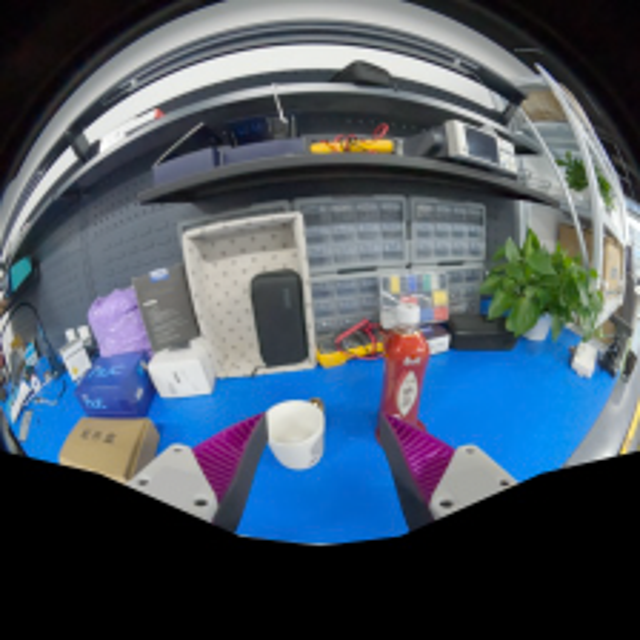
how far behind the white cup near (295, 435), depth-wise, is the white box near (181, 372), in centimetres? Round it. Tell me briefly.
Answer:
Estimated 11 centimeters.
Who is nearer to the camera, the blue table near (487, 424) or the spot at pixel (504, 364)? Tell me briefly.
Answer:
Closer: the blue table near (487, 424)
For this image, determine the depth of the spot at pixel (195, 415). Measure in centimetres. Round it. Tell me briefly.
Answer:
Roughly 45 centimeters.
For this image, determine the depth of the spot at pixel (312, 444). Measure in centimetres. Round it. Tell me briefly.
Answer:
Approximately 30 centimeters.
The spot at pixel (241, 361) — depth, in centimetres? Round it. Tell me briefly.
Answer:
Somewhere near 61 centimeters.
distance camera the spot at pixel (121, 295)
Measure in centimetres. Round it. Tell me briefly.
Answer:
The camera is 49 centimeters from the spot at pixel (121, 295).
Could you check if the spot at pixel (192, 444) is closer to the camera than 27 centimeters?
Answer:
Nope.
